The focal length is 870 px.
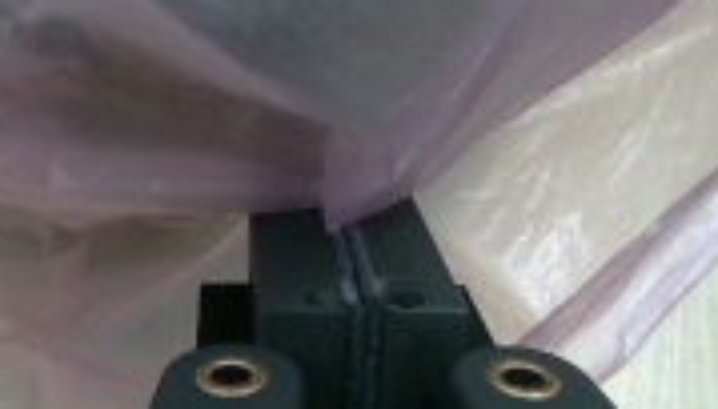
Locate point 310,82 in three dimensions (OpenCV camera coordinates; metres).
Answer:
(-0.005, -0.013, 0.093)

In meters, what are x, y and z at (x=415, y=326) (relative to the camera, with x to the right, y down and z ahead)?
(0.005, 0.011, 0.082)

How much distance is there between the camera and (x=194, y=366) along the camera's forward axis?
2.82 inches

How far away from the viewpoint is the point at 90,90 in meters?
0.092

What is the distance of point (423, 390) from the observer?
3.27 inches

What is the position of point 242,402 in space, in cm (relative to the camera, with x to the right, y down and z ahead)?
(-0.9, 1.6, 6.8)

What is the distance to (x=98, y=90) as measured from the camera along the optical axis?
0.092 m

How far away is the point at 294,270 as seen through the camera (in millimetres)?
90

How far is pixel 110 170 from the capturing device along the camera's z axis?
0.333 feet

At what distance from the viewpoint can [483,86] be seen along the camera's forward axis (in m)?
0.101

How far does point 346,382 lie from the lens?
83 millimetres

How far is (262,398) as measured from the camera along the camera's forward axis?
0.225ft
